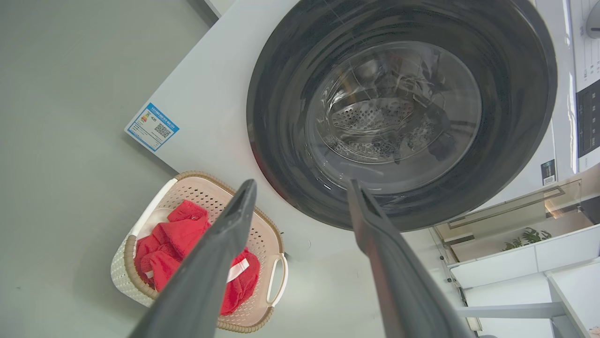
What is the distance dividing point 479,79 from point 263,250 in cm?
51.7

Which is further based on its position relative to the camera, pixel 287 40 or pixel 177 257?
pixel 177 257

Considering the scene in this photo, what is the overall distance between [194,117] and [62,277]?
13.36 inches

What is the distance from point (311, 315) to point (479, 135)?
0.711 metres

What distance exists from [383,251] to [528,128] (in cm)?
42.1

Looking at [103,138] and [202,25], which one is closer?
[103,138]

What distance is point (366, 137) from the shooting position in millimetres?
470

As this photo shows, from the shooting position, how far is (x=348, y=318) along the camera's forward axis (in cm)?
93.6

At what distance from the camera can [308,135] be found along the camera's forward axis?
437 mm

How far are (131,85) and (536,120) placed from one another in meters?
0.839

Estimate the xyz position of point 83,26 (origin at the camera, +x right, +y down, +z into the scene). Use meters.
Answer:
(-0.532, -0.377, 0.524)

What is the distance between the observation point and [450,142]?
0.418 metres

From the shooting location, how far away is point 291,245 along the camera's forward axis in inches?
26.87

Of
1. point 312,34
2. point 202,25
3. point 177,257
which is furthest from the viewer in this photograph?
point 202,25

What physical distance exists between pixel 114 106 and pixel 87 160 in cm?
15.8

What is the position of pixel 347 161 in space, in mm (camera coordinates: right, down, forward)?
(101, -40, 497)

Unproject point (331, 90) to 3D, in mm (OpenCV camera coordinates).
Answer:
(54, -156, 396)

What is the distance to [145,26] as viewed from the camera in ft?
2.253

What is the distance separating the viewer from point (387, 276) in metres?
0.074

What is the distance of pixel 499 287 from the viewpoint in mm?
2700

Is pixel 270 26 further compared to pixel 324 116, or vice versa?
pixel 324 116

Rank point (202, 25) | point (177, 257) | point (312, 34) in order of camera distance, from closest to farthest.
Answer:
point (312, 34), point (177, 257), point (202, 25)

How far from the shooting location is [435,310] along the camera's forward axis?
0.199ft
